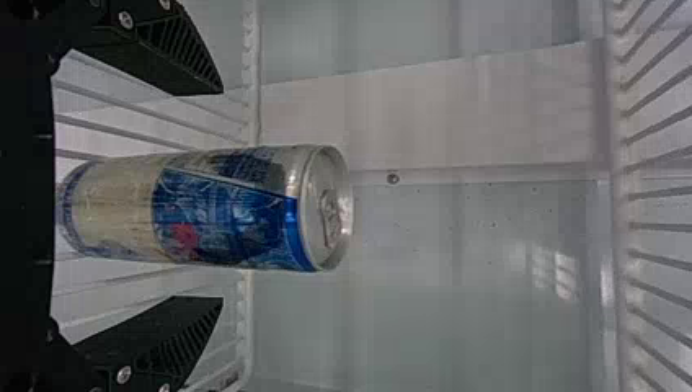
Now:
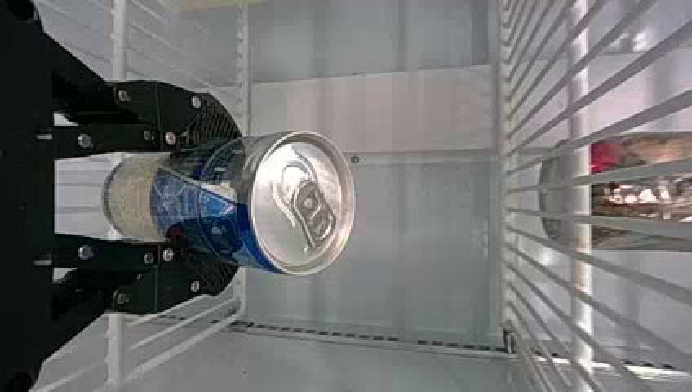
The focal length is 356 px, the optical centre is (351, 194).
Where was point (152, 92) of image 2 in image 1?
moved
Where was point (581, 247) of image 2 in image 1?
out of view
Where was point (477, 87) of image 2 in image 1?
[567, 74]
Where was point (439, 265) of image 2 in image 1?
[514, 324]
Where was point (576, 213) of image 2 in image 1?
out of view
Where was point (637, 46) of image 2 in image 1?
out of view
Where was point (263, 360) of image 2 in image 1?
out of view
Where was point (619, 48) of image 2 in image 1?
out of view
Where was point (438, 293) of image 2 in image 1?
[513, 364]
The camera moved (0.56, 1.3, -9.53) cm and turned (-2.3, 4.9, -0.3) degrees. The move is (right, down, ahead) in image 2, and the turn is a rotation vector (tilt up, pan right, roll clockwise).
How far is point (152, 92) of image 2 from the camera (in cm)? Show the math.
In image 1: it moved, so can't triangulate
Depth ≈ 12.9 cm
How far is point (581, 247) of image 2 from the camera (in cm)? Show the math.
In image 1: out of view, so can't triangulate
Depth ≈ 16.3 cm
